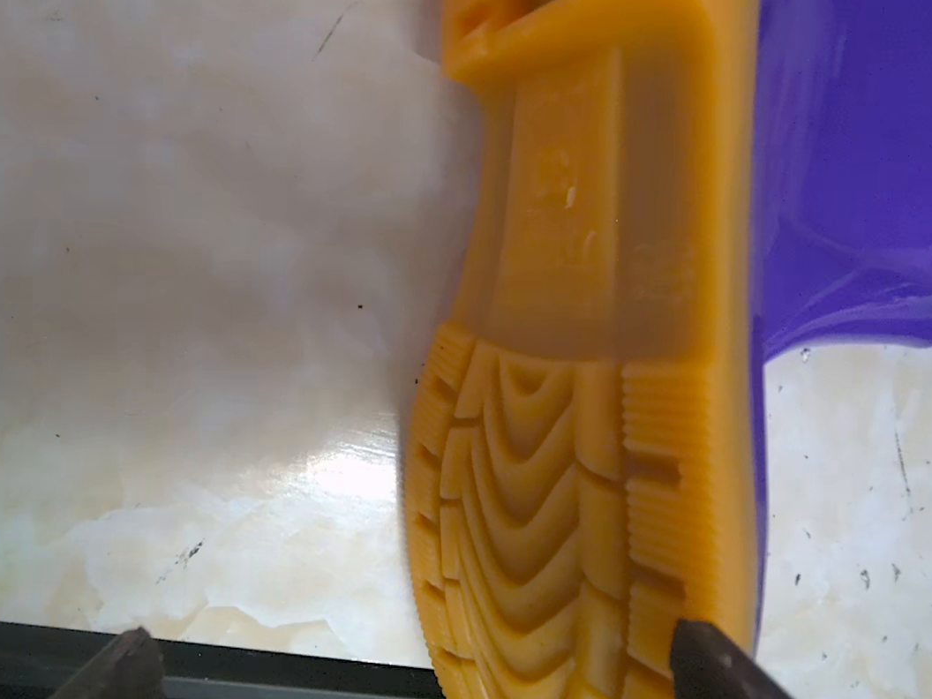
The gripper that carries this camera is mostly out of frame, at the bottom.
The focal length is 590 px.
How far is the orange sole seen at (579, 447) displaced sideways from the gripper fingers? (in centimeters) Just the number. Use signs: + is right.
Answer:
3.2
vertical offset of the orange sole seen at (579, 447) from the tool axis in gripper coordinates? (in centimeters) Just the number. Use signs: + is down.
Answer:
-2.1
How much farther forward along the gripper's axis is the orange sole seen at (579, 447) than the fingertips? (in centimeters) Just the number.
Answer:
2.7
